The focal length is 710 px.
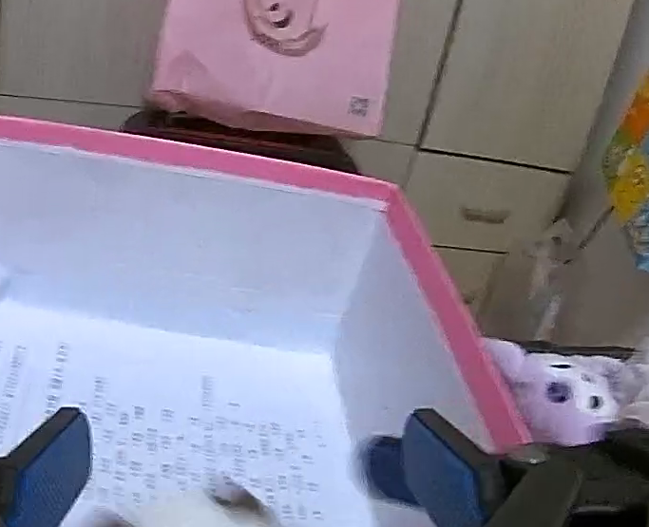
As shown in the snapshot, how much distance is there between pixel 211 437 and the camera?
0.318 m

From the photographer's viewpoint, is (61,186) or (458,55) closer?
(61,186)

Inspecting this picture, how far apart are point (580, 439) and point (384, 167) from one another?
894 millimetres

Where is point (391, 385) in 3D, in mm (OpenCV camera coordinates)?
(30, 53, 307)

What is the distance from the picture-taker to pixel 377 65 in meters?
0.949

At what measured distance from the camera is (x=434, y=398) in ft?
0.865

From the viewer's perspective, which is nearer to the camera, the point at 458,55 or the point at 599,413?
the point at 599,413

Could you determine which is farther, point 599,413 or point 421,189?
point 421,189

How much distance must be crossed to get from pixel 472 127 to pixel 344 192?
3.011 feet

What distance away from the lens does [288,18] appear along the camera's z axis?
0.913m

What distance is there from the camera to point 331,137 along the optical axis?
40.89 inches

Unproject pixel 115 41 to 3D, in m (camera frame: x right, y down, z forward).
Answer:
(-0.301, -0.328, 0.975)

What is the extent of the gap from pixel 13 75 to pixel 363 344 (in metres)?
0.843

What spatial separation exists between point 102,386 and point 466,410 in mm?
176

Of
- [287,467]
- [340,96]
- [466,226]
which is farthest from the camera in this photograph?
[466,226]

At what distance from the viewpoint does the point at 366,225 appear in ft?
1.144

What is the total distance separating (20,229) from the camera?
328 millimetres

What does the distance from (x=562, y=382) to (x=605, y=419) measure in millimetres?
33

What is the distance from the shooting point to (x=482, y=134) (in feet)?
3.987

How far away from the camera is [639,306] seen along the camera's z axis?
3.602 ft

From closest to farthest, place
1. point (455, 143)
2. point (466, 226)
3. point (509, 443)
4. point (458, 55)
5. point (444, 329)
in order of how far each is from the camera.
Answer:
point (509, 443) < point (444, 329) < point (458, 55) < point (455, 143) < point (466, 226)

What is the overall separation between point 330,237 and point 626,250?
0.955 m

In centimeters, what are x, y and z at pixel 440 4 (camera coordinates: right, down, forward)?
(19.0, -40.7, 106.4)
